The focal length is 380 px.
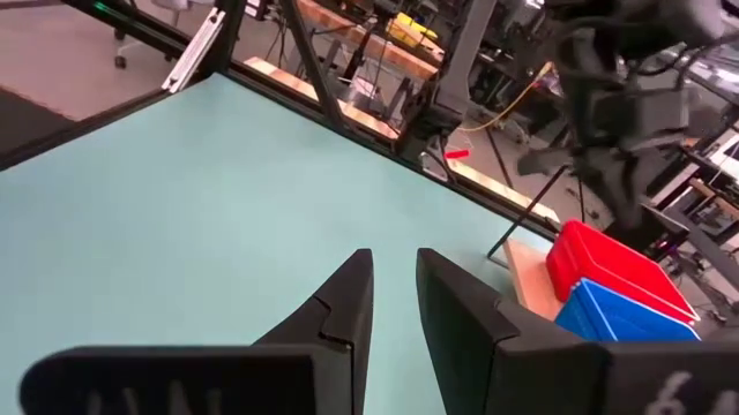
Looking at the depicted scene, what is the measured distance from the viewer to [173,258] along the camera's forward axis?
31.3 centimetres

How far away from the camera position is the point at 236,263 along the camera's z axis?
34.0cm

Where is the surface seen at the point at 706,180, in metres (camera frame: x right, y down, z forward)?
(2.538, -0.172, 2.813)

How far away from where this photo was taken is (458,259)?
20.30 inches

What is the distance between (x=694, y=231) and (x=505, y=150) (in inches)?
58.02

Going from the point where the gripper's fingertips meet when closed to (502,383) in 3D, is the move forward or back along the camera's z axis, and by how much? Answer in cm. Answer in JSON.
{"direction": "back", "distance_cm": 5.2}

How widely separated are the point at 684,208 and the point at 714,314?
77.7 centimetres

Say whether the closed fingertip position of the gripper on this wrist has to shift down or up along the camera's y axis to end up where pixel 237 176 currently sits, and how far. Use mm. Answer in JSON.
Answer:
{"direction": "up", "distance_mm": 49}

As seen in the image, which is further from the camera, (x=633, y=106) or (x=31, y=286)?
(x=633, y=106)

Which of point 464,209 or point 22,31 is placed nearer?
point 464,209

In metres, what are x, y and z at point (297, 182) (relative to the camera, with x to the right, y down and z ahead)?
(-0.087, -0.026, 0.482)

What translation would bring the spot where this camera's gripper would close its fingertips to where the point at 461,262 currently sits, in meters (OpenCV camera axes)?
(0.117, 0.061, 0.404)

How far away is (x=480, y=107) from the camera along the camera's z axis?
139.52 inches

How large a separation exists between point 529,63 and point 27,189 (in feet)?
11.45

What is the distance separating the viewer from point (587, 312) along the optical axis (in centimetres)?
36.3

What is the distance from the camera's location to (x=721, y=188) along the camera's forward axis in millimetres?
2676

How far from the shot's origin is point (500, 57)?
3211 millimetres

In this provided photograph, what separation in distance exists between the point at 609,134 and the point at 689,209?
3.26 metres

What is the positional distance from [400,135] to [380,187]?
13.9 centimetres

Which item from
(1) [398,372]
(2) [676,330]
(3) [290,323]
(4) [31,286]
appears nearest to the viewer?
(3) [290,323]

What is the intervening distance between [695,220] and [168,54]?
11.578ft

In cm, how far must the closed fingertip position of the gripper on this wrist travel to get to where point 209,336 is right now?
22.5

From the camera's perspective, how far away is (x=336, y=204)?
0.48m

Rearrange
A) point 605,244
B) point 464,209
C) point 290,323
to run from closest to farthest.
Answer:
point 290,323, point 605,244, point 464,209

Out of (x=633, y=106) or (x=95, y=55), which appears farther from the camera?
(x=95, y=55)

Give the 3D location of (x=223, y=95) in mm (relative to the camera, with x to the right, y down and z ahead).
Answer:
(-214, -162, 567)

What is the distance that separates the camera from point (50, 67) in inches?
63.52
